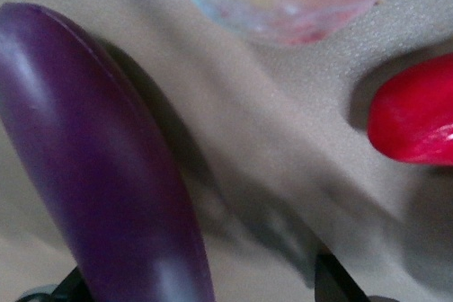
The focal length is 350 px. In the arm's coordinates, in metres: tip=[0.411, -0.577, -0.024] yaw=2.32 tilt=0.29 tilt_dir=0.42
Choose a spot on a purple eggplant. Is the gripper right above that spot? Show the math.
Purple eggplant: pixel (101, 178)
Where the gripper would land: (216, 268)
Gap right in the picture ≈ -0.024 m
Gap up in the picture ≈ 0.070 m
Picture right, in the arm's axes = (cos(yaw), sin(yaw)) = (cos(2.32), sin(2.32)) = (-0.681, 0.732)
Picture up, in the arm's axes = (-sin(yaw), cos(yaw)) = (-0.732, -0.681)
Move = gap right × picture right + gap up × picture up = -0.024 × (-0.681, 0.732) + 0.070 × (-0.732, -0.681) = (-0.035, -0.065) m
Goal = tip + move = (0.411, -0.577) + (-0.035, -0.065) = (0.376, -0.642) m
Length of the move = √((-0.035)² + (-0.065)²) = 0.074 m
Lined up (within 0.02 m)? 0.074 ≥ 0.02, so no
